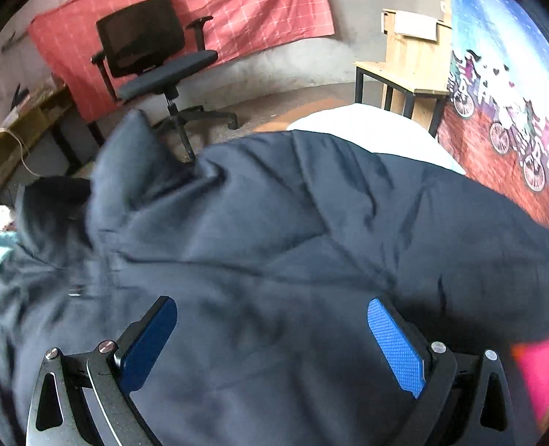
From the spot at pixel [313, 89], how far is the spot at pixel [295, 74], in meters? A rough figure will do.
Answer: Looks like 0.19 meters.
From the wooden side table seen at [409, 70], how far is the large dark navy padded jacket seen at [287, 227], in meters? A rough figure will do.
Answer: Looks like 0.96 meters.
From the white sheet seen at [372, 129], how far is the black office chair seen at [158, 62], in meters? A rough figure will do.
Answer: Looks like 1.31 meters.
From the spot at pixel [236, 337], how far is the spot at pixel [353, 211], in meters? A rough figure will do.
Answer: Looks like 0.09 meters.
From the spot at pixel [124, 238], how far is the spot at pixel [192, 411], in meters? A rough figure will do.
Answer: Looks like 0.12 meters.
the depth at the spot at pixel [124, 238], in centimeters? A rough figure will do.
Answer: Somewhere near 14 centimeters.
